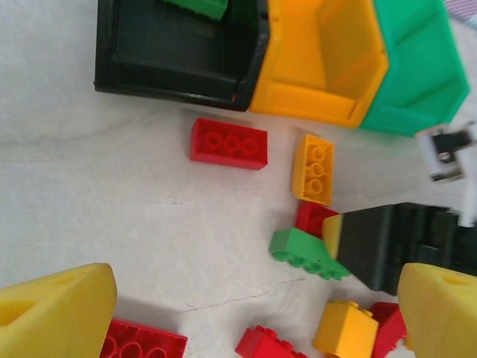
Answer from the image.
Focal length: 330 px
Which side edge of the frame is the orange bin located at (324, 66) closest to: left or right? right
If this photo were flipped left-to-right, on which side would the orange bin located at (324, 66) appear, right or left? left
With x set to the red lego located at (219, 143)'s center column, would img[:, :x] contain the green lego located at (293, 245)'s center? no
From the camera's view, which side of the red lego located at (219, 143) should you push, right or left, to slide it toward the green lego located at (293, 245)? left
